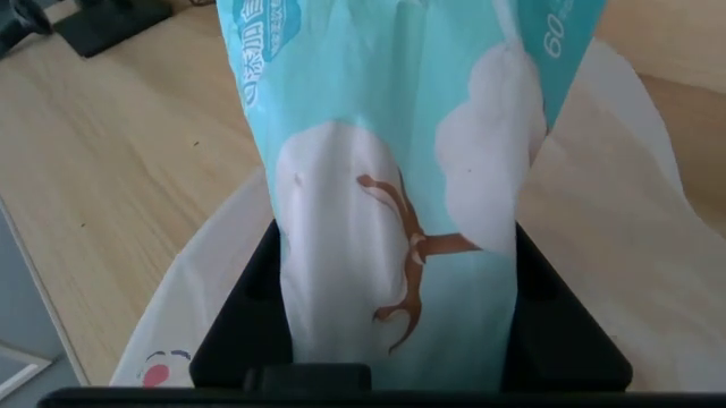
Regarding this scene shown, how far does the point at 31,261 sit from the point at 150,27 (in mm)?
481

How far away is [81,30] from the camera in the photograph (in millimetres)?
647

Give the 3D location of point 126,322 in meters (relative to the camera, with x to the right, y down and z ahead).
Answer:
(-0.169, 0.085, 0.264)

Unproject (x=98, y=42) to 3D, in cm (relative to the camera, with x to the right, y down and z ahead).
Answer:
(-43.3, -26.5, 60.3)

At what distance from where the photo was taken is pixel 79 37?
626 millimetres

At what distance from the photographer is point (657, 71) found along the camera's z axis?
31.4cm

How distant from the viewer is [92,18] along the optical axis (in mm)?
676

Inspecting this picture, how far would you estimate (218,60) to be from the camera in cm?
51.3

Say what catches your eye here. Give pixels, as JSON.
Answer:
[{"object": "white bag", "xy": [194, 296]}, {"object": "pack", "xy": [396, 227]}]

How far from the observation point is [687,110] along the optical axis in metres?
0.32

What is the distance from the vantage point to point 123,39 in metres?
0.61

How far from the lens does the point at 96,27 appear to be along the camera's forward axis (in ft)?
2.11
